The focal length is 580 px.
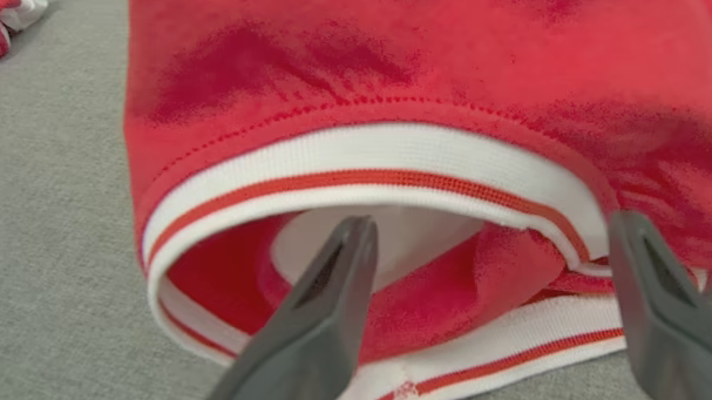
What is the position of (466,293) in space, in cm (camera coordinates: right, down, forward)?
(3.1, 2.6, 15.8)

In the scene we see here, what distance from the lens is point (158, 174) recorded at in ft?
0.473

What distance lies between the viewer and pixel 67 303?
24.5 cm

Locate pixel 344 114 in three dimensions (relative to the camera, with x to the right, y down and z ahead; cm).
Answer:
(-0.2, -1.9, 13.1)

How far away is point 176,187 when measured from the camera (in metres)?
0.140

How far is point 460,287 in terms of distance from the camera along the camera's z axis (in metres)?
0.160

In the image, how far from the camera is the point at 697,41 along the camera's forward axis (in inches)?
4.88

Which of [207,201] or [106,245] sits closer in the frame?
[207,201]

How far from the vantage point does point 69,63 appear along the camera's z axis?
38.9 centimetres

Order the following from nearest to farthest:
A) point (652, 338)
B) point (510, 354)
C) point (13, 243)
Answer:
point (652, 338)
point (510, 354)
point (13, 243)

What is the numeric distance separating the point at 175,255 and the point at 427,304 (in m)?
0.068

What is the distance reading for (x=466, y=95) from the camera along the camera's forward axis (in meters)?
0.126

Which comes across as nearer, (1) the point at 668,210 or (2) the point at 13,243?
(1) the point at 668,210

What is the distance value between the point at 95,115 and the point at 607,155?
284 millimetres

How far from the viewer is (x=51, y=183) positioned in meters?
0.302

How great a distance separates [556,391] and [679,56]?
0.099 meters

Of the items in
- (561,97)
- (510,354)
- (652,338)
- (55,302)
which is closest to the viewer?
(652,338)

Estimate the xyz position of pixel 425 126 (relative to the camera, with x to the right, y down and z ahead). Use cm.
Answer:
(1.5, -1.6, 12.7)

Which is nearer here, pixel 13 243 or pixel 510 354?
pixel 510 354

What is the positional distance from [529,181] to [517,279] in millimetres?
35

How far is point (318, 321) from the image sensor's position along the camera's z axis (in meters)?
0.087

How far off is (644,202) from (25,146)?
31.2cm

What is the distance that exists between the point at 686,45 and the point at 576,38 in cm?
2.7
